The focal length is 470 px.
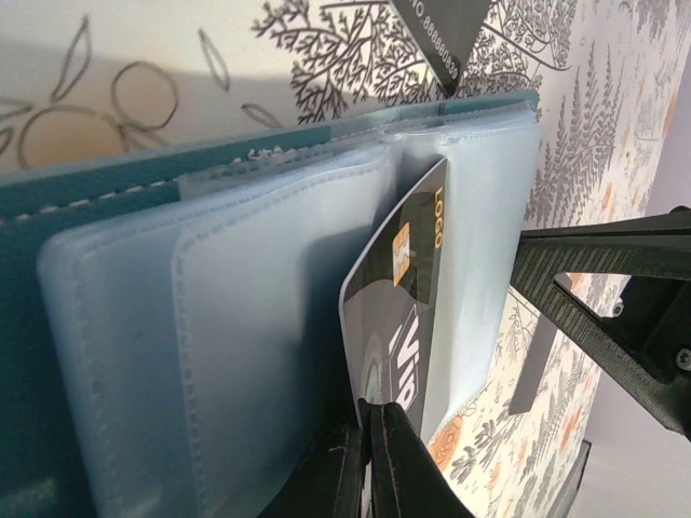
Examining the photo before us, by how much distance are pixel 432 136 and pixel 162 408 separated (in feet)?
0.23

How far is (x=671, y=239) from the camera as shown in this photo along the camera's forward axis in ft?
0.47

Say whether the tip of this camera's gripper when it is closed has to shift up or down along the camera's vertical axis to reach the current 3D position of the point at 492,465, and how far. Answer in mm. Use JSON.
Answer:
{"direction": "down", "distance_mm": 77}

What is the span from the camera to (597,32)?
20.0 cm

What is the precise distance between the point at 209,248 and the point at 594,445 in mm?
772

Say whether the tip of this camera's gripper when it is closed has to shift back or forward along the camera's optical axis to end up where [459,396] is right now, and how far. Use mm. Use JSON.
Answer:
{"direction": "forward", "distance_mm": 51}

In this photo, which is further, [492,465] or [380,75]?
[492,465]

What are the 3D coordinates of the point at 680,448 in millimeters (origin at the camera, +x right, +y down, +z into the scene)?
(442, 250, 598)

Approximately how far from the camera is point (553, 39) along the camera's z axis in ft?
0.53

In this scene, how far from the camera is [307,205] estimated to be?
0.243 feet

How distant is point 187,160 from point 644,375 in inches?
6.08

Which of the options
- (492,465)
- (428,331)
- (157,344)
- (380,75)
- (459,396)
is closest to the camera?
(157,344)

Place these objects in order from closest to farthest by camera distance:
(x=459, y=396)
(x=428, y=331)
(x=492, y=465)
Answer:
(x=428, y=331) → (x=459, y=396) → (x=492, y=465)

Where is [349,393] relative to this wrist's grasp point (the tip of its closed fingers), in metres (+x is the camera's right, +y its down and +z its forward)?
(-0.004, -0.007, -0.001)

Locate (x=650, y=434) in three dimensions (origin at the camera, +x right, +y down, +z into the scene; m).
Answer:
(0.414, 0.238, 0.618)

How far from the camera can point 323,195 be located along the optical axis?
7.6cm

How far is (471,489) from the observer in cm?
22.7

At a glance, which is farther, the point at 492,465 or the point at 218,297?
the point at 492,465

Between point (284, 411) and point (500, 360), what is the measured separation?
0.496ft

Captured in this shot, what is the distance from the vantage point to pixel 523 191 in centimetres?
14.1

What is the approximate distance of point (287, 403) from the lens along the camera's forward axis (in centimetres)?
8.3

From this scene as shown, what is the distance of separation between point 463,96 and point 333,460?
0.312 feet

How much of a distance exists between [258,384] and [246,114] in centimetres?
4.2

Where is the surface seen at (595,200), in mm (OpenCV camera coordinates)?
(155, -37, 284)

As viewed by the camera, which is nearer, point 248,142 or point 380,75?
point 248,142

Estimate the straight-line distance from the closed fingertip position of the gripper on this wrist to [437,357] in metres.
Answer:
0.04

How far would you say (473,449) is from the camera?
0.695 ft
